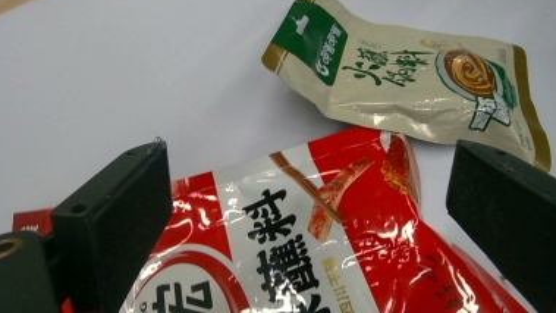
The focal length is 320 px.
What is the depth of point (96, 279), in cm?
6.2
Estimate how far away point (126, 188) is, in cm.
7.2
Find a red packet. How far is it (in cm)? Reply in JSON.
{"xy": [308, 240], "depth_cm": 15.8}
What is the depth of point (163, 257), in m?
0.162
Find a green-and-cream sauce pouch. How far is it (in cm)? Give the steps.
Pixel: (404, 77)
Edge pixels: (273, 37), (537, 116)
Apparent size = √((537 - 273)² + (116 - 37)²) = 276 px
Physical size ≈ 17.5 cm
Distance = focal length · physical size / apparent size = 320 · 17.5 / 276 = 20.3 cm
